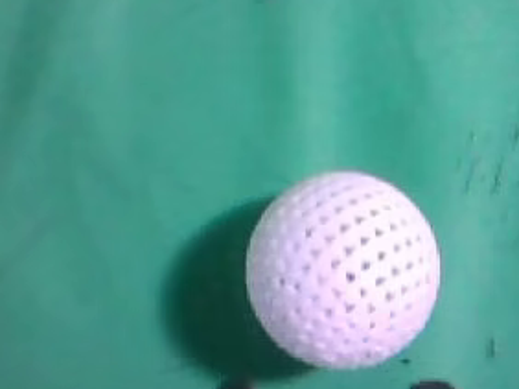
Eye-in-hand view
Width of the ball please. Close to 4.0 centimeters.
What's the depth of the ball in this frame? Roughly 17.2 centimeters from the viewpoint.
